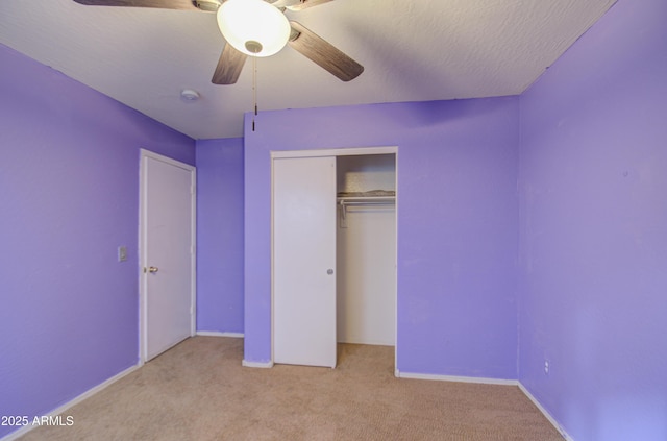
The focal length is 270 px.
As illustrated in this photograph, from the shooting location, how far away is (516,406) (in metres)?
2.01

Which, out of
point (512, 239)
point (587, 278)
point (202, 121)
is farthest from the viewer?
point (202, 121)

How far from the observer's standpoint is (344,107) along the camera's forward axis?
2.52 metres

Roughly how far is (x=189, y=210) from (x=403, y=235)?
258 cm

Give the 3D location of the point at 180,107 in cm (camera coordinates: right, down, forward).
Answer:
(-142, -105, 251)

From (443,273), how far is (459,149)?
1099 mm

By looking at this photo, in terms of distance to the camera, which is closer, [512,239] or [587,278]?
[587,278]

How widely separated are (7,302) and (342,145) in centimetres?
257

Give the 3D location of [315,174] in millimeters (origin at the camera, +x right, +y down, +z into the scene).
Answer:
(-175, -439, 2582)

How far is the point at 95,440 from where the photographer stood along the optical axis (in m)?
1.69

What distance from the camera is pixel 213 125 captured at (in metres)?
2.97

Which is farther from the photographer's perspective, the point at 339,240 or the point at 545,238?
the point at 339,240

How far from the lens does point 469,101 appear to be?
2.36 metres

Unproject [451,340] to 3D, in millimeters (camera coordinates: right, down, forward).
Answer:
(1035, 1049, 2357)

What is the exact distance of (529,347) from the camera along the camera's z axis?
6.93 feet

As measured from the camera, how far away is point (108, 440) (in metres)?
1.70

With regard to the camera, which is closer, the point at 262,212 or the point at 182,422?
the point at 182,422

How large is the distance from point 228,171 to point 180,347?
2104 millimetres

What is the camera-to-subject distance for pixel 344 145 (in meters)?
2.52

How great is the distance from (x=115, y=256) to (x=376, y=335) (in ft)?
8.92

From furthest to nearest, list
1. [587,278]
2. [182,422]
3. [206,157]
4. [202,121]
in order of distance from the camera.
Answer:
1. [206,157]
2. [202,121]
3. [182,422]
4. [587,278]

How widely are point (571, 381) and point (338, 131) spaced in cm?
247

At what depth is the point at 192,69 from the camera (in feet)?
6.23
